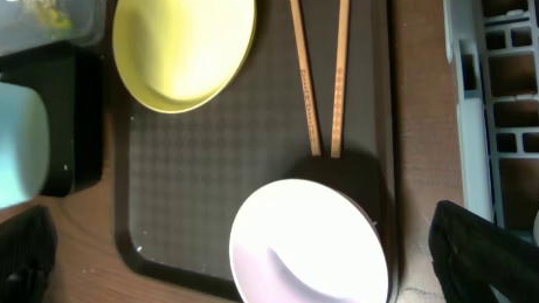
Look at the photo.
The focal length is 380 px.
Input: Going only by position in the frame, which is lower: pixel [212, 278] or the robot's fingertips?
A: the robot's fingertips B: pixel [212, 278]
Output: B
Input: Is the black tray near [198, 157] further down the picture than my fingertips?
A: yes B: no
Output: B
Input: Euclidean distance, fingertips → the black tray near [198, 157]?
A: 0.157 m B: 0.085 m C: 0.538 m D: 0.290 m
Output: D
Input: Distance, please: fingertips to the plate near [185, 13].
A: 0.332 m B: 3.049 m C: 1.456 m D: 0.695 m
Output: A
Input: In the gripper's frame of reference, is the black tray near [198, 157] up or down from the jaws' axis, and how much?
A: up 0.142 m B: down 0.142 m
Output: B
